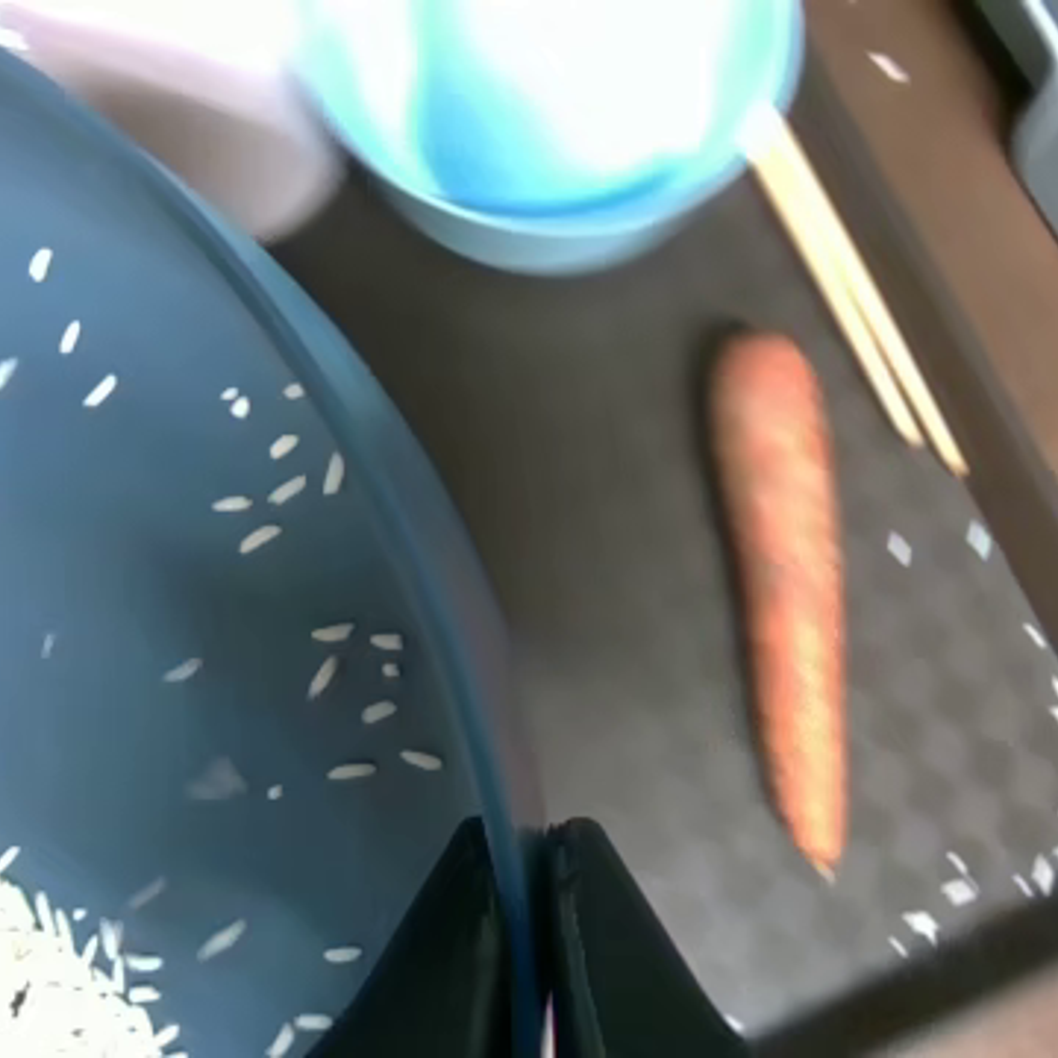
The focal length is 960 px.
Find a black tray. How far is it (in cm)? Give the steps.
Location: (542, 368)
Opposite edges: (617, 271), (979, 994)
Apparent size = √((979 − 617)² + (994 − 271)²) = 809 px
Physical size ≈ 20.3 cm
Depth = focal length × physical size / apparent size = 960 × 20.3 / 809 = 24.1 cm
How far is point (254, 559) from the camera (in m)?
0.12
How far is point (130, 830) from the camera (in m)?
0.13
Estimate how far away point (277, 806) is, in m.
0.13
